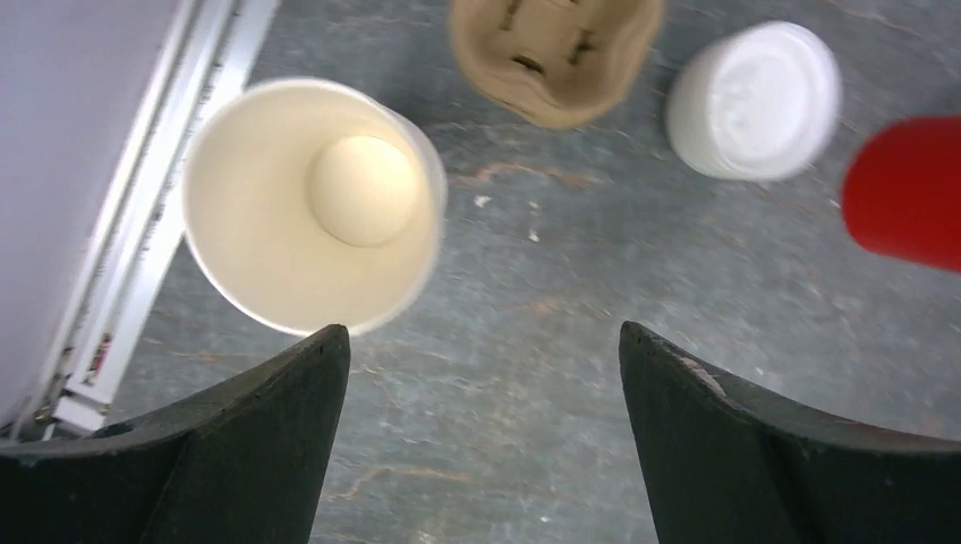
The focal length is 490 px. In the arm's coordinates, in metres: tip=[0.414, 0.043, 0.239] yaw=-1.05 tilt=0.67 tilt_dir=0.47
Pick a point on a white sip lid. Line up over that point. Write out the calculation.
White sip lid: pixel (755, 93)
Where the gripper would land: (473, 236)
Offset right in the image: about 0.177 m
Offset up in the image: about 0.095 m
Image right, in the arm's axes = (cos(yaw), sin(yaw)) = (cos(-1.05), sin(-1.05)) = (0.498, -0.867)
Image up, in the arm's axes = (-sin(yaw), cos(yaw)) = (0.867, 0.498)
Move = offset right * image right + offset up * image up = 0.177 * (0.498, -0.867) + 0.095 * (0.867, 0.498) = (0.171, -0.106) m
New position = tip + move = (0.414, 0.043) + (0.171, -0.106) = (0.585, -0.063) m
Length of the move = sqrt(0.171^2 + (-0.106)^2) = 0.201 m
Lined up before the move (within 0.02 m)? 0.201 >= 0.02, so no
